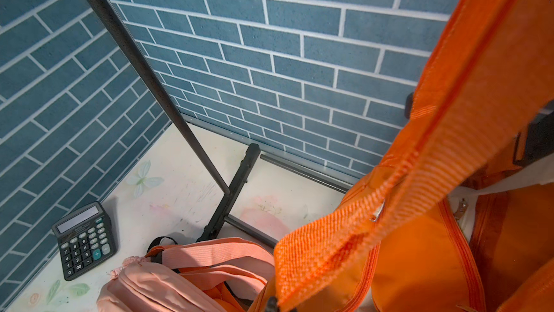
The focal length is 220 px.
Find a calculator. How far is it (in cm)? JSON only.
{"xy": [84, 232], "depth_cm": 52.8}
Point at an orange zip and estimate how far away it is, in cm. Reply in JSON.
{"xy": [469, 266], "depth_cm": 29.9}
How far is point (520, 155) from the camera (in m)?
0.226
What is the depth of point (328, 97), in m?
0.409
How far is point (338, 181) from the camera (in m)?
0.544
